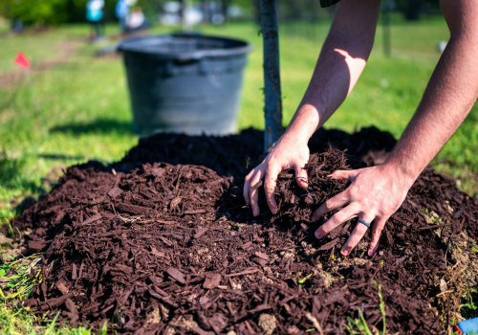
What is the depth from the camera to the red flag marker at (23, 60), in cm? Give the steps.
Edges: (15, 57), (30, 66)
Actual span parallel to the image plane ≈ 24.6 cm
Span in pixels = √((30 - 15)² + (66 - 57)²) = 17 px
Focal length ≈ 380 px
Depth = focal length × actual span / span in pixels = 380 × 24.6 / 17 = 549.9 cm
